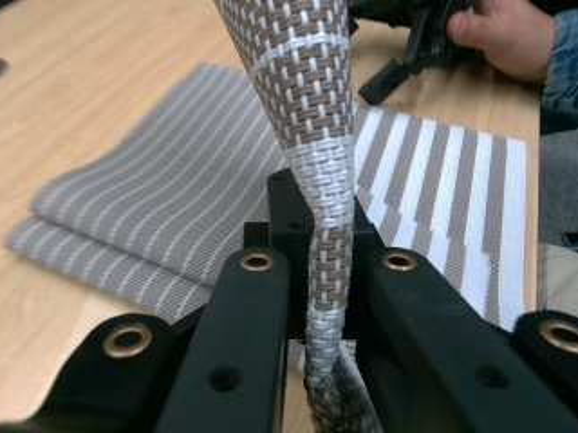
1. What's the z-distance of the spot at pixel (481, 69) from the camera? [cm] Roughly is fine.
40
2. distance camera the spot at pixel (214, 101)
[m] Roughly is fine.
0.34
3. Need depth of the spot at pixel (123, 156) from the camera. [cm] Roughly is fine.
29
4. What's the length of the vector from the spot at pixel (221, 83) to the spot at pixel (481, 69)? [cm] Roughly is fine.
26
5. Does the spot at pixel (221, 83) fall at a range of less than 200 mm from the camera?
No
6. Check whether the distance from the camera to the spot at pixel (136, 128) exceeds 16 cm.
Yes
